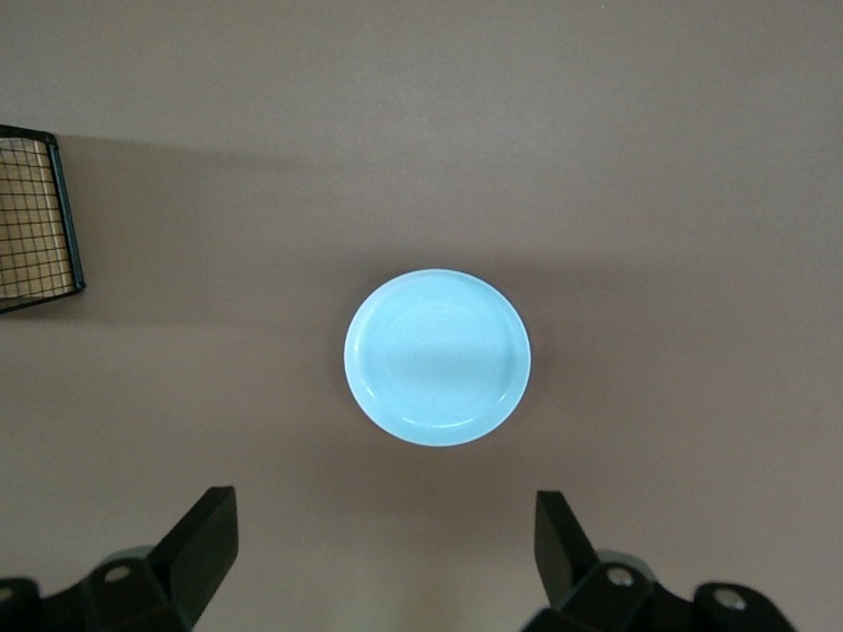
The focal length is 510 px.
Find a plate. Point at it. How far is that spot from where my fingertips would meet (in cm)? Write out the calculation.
Where the fingertips would meet: at (391, 503), depth ≈ 16.4 cm
Plate: at (437, 342), depth ≈ 51.5 cm
Ahead = object depth - fingertip depth = 51.5 - 16.4 = 35.1 cm
Right of the fingertips ≈ 2.4 cm
Down from the fingertips ≈ -3.5 cm
Straight-line distance = √(ahead² + right² + down²) = √(35.1² + 2.4² + (-3.5)²) = 35.4 cm
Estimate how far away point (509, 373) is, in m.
0.52
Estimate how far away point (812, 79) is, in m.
0.44
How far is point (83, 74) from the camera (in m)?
0.47
